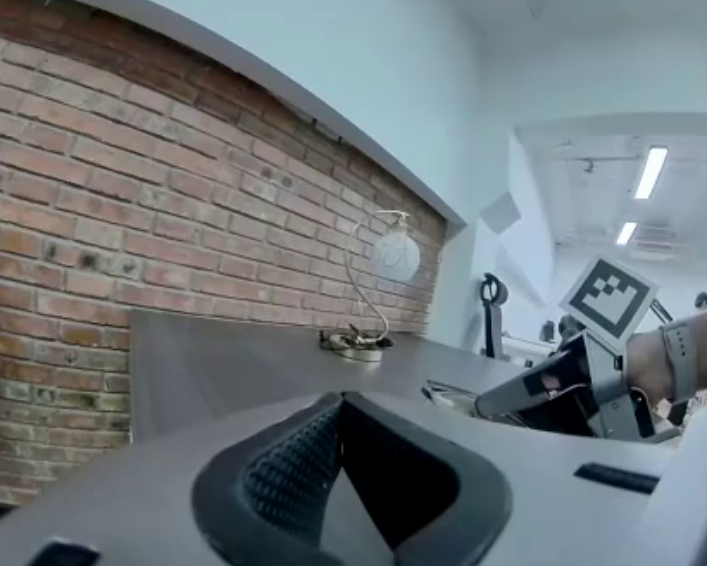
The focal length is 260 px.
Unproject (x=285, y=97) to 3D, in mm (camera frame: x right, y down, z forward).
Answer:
(-197, -547, 642)

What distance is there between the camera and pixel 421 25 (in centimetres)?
95.1

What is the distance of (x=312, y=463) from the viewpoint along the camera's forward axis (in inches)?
3.48

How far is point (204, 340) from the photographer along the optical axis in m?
0.471

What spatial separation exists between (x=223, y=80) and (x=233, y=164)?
255 millimetres

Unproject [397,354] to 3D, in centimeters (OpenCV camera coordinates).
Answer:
(13.9, 22.6, 80.6)

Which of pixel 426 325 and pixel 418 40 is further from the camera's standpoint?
pixel 426 325

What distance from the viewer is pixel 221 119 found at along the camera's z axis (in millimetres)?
582

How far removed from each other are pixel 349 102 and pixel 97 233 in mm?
796

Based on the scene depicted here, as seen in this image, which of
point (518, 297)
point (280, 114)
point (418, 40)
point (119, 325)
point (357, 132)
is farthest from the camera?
point (518, 297)

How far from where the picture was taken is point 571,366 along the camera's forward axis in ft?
0.614

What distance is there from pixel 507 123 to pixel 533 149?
2016 mm

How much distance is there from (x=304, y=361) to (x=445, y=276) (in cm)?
116.7

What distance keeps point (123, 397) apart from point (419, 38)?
5.950 ft

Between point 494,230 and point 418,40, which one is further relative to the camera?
point 494,230

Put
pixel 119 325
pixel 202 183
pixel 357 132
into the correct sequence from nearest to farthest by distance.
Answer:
pixel 119 325 < pixel 202 183 < pixel 357 132

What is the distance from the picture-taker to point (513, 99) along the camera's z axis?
1.358 metres

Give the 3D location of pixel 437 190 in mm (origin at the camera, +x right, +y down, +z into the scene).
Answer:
(397, -430, 1150)

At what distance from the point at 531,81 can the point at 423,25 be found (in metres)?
0.914

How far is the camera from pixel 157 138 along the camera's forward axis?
48.3 centimetres

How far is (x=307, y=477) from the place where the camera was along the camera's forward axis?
3.35 inches

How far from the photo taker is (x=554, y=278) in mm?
4801
